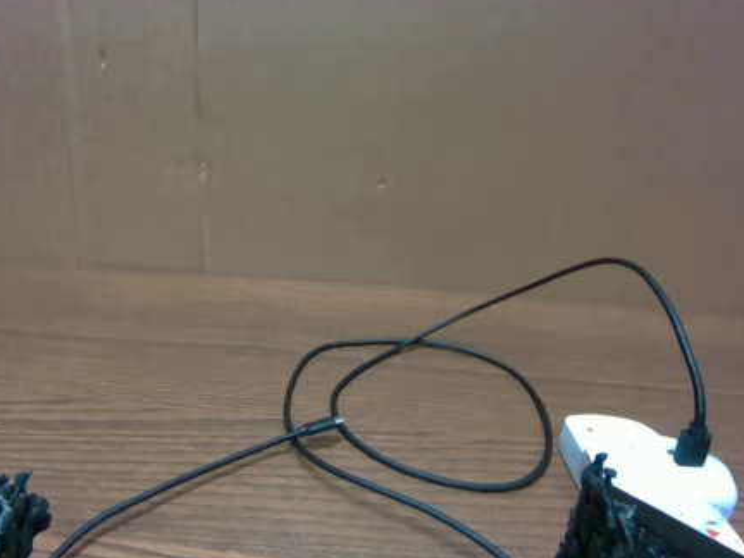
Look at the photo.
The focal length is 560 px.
Relative to the jaws, the side-to-side position of the connector near column 693, row 443 is 7.8 inches to the right.
